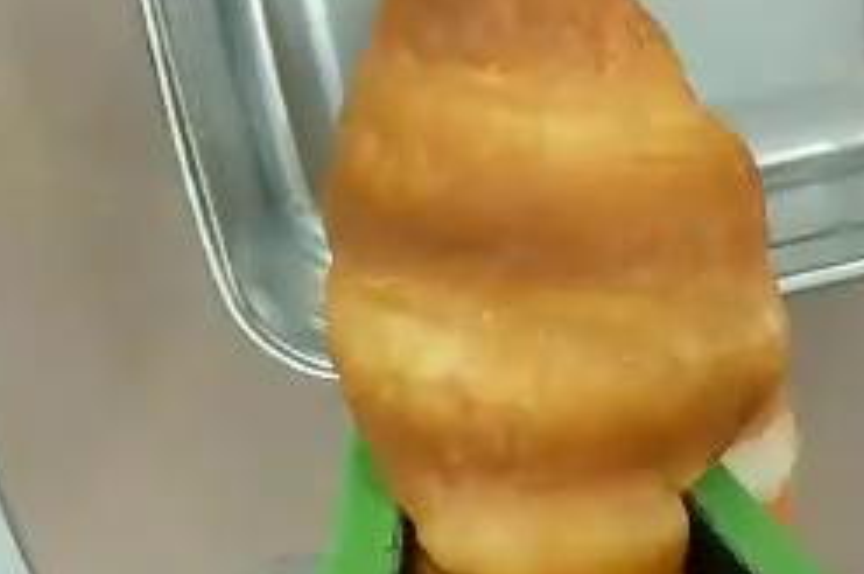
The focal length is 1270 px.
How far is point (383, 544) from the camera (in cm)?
11.7
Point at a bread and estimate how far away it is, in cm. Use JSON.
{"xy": [557, 323], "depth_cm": 11.3}
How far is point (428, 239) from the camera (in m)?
0.115
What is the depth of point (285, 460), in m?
0.316
